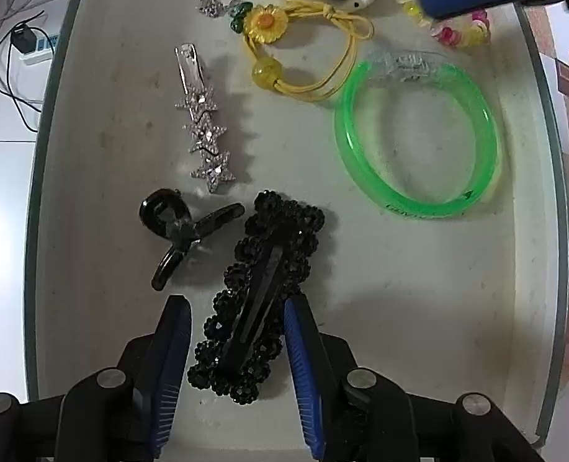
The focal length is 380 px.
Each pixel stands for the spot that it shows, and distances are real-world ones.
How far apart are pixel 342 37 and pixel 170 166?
98 mm

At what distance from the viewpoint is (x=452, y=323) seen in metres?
0.16

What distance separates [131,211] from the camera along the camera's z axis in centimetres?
14.4

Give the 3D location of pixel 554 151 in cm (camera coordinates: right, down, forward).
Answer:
(12.3, -3.3, 13.9)

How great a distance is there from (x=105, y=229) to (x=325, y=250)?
89 mm

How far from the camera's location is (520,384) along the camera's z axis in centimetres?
15.0

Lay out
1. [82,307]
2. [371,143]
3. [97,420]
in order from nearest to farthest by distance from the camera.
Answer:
1. [97,420]
2. [82,307]
3. [371,143]

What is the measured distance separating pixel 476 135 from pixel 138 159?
154 mm

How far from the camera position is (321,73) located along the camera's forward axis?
157 millimetres

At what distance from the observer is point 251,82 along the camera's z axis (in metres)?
0.15

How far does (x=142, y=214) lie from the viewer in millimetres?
128

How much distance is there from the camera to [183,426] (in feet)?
0.45

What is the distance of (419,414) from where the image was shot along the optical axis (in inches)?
2.95

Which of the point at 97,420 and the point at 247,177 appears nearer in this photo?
the point at 97,420

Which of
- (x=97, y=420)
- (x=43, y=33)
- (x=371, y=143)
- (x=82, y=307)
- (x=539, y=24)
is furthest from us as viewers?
(x=43, y=33)

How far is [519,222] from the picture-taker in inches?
6.42

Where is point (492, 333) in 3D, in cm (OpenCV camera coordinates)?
(10.0, 4.9, 15.9)

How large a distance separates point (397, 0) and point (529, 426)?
210mm

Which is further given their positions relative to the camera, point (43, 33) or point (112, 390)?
point (43, 33)

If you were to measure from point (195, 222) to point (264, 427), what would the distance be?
3.48 inches

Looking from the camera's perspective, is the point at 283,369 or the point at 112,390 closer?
the point at 112,390

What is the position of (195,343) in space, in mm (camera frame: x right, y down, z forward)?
(-34, 44, 143)

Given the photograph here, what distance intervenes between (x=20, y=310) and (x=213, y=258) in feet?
2.44
